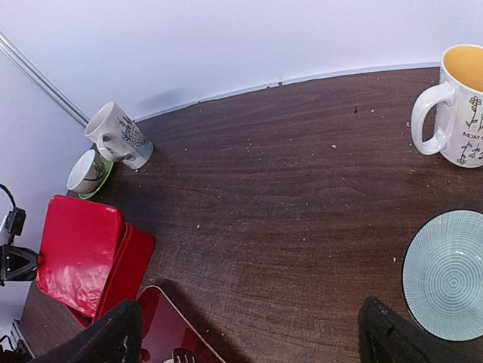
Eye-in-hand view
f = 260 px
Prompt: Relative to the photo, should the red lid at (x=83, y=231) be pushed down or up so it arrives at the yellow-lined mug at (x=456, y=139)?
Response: up

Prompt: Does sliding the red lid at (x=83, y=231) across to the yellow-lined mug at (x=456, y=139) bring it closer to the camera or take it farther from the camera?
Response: closer

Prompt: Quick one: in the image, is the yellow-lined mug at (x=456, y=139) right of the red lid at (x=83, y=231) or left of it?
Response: right

